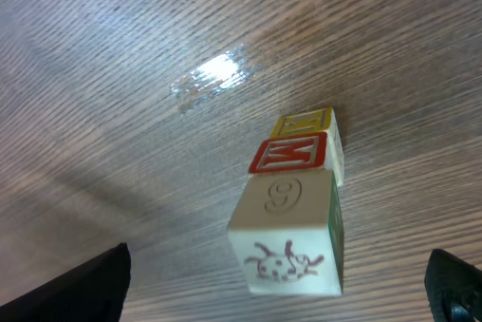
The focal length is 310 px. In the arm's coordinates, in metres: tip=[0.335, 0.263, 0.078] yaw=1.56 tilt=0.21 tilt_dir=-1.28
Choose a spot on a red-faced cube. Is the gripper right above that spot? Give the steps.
Red-faced cube: pixel (296, 152)
Where the gripper would land: (277, 263)
Gap right in the image ~ -0.001 m
Gap up in the image ~ 0.018 m
Image right, in the arm's axes = (cos(yaw), sin(yaw)) = (cos(1.56), sin(1.56)) = (0.011, 1.000)
Image up, in the arm's axes = (-sin(yaw), cos(yaw)) = (-1.000, 0.011)
Move = gap right * image right + gap up * image up = -0.001 * (0.011, 1.000) + 0.018 * (-1.000, 0.011) = (-0.018, -0.001) m
New position = tip + move = (0.335, 0.263) + (-0.018, -0.001) = (0.317, 0.262) m
Distance to move = sqrt((-0.018)**2 + (-0.001)**2) = 0.018 m
Lined up (within 0.02 m)? 0.018 < 0.02, so yes
